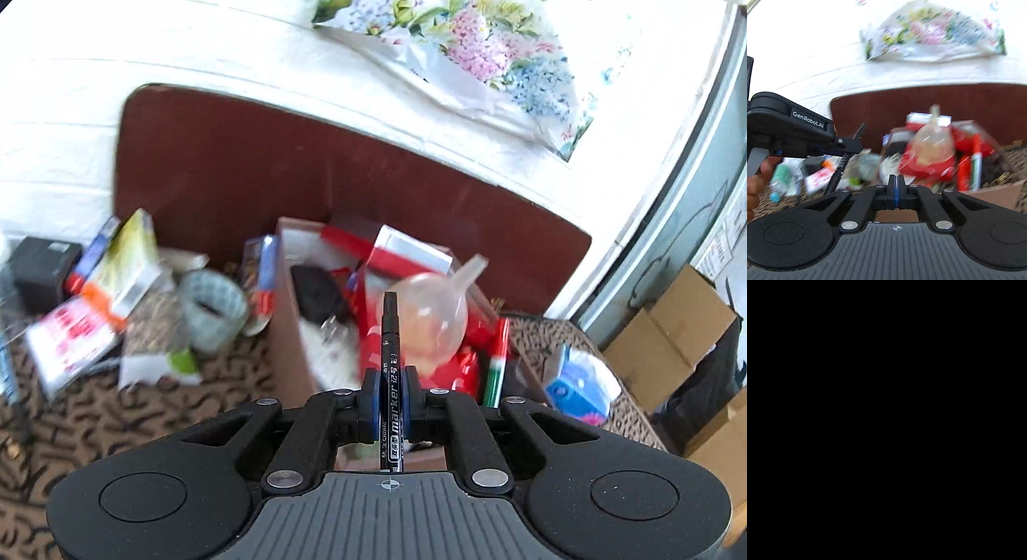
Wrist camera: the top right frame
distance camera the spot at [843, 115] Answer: 52.9 centimetres
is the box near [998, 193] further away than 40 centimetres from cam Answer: no
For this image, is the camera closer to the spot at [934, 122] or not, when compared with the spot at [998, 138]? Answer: yes
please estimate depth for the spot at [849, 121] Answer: 53.3 centimetres
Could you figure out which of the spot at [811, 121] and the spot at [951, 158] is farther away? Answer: the spot at [951, 158]
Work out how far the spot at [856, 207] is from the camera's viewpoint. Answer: 7.1 centimetres
